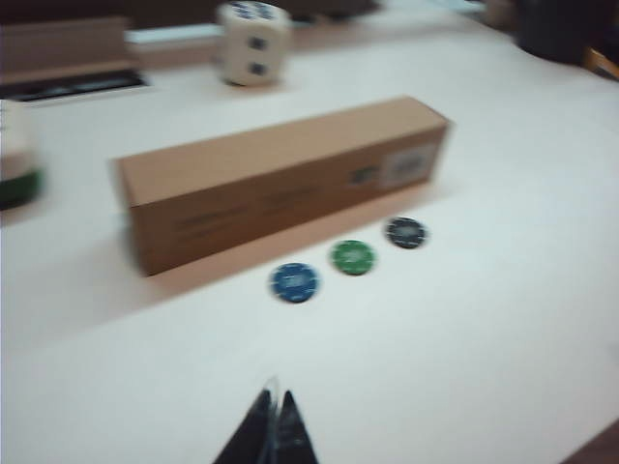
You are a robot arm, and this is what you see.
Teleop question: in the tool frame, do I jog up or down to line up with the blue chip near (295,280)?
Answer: For pointing at the blue chip near (295,280), the required vertical shift in the gripper frame is down.
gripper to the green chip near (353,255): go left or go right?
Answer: I'd say right.
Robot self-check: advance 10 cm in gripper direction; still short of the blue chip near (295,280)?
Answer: Yes
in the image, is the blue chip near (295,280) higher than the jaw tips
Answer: Yes.
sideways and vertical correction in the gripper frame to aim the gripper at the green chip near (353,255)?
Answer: Shift 3.7 cm right and 11.6 cm down.
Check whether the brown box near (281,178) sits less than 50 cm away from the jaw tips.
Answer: Yes
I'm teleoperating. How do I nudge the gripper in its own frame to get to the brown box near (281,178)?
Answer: The gripper should go 2.2 cm left, 5.0 cm down and 25.8 cm forward.
